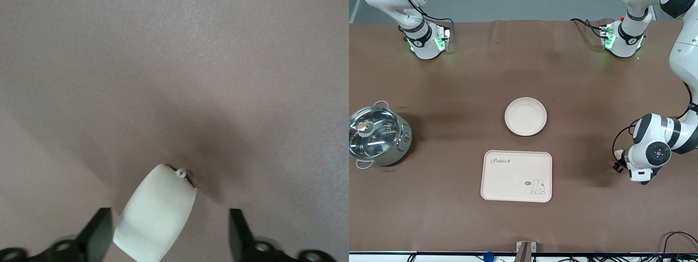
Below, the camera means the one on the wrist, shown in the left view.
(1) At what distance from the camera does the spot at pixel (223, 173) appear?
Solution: Around 17 cm.
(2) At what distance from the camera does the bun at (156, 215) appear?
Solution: Around 15 cm.
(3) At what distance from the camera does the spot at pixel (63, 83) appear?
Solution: Around 18 cm.
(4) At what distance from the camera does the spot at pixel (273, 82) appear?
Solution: Around 15 cm.
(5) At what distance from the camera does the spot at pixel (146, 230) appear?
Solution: Around 15 cm.
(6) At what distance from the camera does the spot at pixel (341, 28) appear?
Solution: Around 14 cm.
